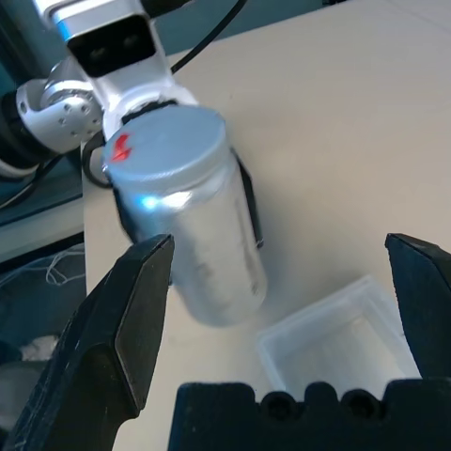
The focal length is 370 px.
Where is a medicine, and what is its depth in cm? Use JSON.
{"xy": [171, 164], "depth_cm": 14.2}
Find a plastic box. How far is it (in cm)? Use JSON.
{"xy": [344, 342], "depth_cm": 27.3}
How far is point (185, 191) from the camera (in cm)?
14.9
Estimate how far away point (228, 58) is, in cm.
64.6
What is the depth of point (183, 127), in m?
0.159
